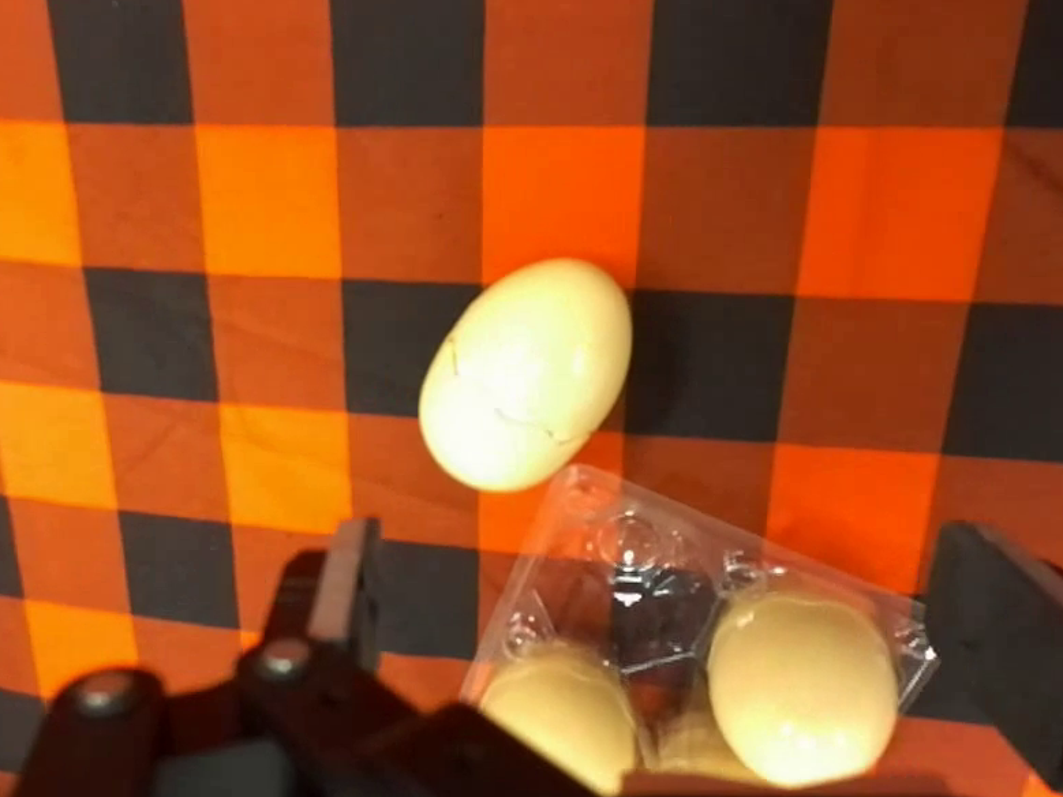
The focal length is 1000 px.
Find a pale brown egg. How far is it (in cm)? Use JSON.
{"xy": [524, 375], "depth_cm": 23.4}
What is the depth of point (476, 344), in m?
0.239
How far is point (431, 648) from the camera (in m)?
0.322
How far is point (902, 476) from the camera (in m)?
0.266
